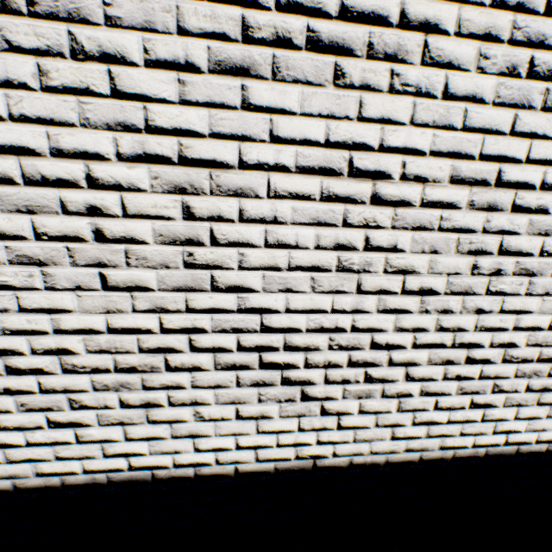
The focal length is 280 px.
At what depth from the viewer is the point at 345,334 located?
1.56 m

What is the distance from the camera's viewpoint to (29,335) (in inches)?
53.2

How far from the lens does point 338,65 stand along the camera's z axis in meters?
1.16

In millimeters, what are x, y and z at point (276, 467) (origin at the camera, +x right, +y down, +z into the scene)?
(3, 1257, 1808)

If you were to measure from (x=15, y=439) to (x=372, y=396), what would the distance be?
2.04 metres

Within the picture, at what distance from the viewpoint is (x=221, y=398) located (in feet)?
5.22

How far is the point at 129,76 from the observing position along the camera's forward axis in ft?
3.55

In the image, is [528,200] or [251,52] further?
[528,200]

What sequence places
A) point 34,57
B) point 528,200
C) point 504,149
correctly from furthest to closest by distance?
point 528,200 > point 504,149 > point 34,57

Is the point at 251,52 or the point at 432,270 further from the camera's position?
the point at 432,270

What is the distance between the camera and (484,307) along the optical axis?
5.29 ft

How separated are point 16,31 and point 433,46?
1.62 meters

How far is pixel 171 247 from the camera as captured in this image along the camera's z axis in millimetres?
1302

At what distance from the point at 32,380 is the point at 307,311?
147 cm

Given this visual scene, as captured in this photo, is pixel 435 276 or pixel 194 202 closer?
pixel 194 202

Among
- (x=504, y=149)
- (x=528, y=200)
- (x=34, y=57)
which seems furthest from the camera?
(x=528, y=200)

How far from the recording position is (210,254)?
4.37ft

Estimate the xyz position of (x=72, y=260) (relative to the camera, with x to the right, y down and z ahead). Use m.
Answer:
(-0.93, -0.07, 1.27)

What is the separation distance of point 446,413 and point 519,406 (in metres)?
0.55

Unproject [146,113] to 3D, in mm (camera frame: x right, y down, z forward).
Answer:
(-530, -664, 1127)

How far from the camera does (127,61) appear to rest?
3.51 feet

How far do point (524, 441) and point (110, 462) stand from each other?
282 centimetres

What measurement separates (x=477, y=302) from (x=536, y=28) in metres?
1.29
